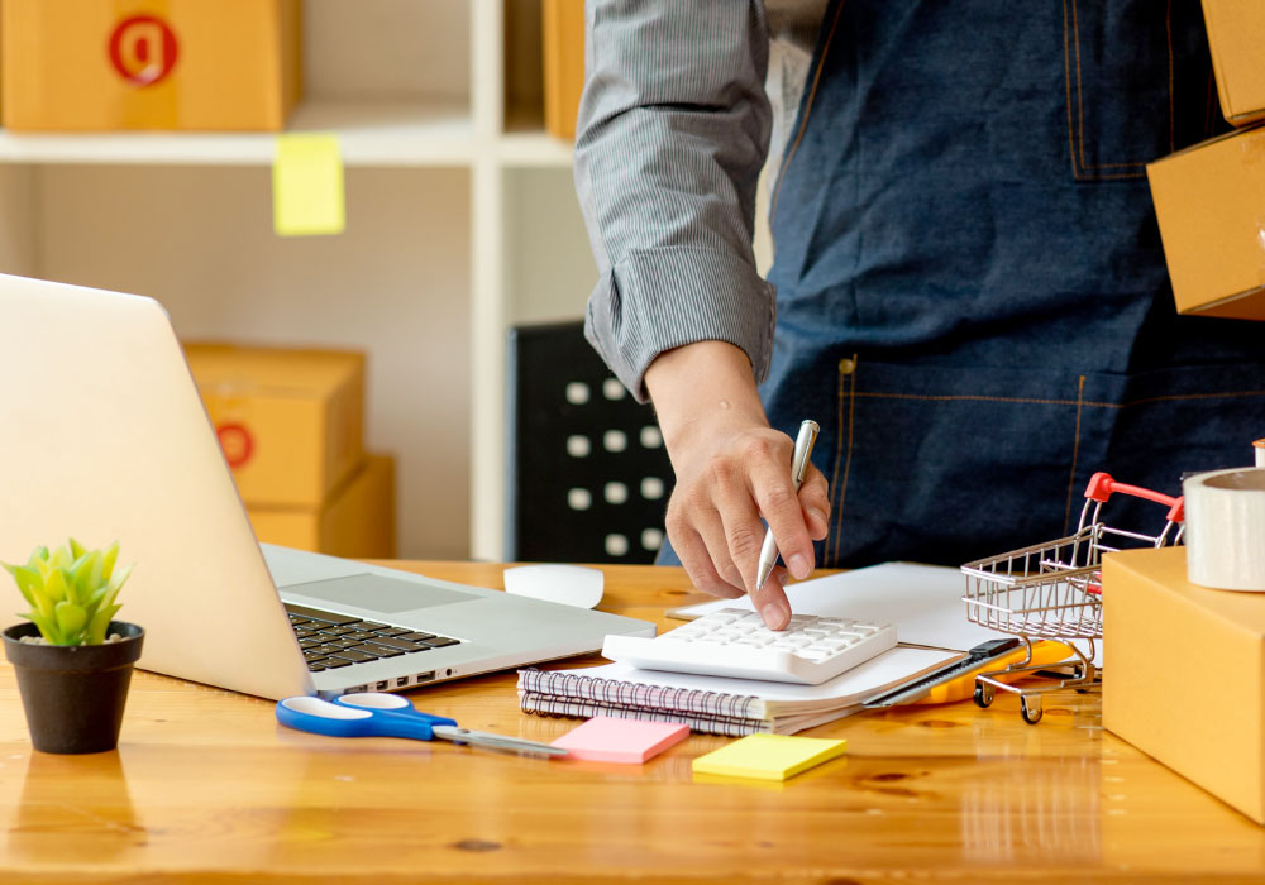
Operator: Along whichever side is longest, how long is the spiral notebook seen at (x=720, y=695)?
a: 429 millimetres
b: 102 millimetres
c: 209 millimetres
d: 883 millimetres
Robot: c
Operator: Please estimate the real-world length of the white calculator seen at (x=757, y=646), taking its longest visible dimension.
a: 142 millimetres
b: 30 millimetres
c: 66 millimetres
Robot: a
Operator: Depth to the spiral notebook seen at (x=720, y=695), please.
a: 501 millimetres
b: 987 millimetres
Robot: b
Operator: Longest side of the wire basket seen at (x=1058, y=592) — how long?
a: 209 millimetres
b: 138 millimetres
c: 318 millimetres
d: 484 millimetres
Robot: b
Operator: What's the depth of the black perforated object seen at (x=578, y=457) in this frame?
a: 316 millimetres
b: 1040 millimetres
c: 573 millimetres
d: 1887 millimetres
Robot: d
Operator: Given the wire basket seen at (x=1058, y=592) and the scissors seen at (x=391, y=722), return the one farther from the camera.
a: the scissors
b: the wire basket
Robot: b
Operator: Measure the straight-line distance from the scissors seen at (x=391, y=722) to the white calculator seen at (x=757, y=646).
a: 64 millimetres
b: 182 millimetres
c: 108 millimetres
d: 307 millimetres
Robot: b
